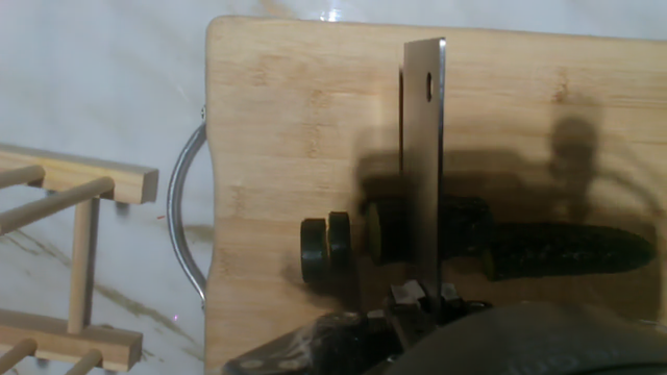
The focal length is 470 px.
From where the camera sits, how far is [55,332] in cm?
30.3

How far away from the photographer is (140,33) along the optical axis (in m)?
0.29

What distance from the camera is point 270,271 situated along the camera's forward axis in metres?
0.29

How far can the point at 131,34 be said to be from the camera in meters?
0.29

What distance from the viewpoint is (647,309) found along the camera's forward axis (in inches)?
11.68

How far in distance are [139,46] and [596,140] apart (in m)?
0.28

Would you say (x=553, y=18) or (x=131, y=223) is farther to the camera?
(x=131, y=223)

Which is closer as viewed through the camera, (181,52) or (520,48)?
(520,48)

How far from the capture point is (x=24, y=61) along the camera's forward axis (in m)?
0.29

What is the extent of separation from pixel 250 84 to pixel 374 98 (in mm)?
72

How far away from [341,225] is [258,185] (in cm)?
5.7

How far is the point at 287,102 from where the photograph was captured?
0.27m

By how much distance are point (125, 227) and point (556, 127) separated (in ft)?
0.90

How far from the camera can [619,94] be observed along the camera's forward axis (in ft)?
0.89

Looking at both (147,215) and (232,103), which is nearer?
(232,103)

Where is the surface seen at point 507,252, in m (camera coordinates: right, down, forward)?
(0.092, 0.034, 0.260)

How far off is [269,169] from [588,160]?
0.618 feet

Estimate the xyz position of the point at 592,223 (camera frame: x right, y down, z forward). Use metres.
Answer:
(0.152, 0.020, 0.285)

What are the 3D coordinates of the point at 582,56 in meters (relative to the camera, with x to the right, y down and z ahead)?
(0.137, -0.076, 0.268)

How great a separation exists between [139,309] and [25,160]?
0.382 feet

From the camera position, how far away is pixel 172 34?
28.6cm
